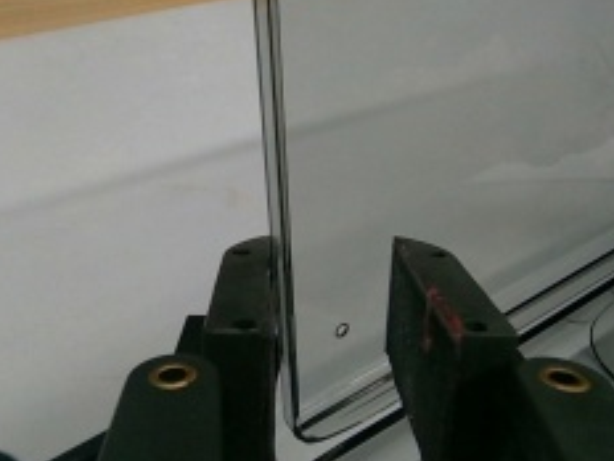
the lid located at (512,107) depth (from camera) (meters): 0.115
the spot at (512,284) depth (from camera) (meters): 0.140
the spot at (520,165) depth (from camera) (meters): 0.126
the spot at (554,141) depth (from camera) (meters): 0.131
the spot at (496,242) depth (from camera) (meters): 0.130
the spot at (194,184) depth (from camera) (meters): 0.210
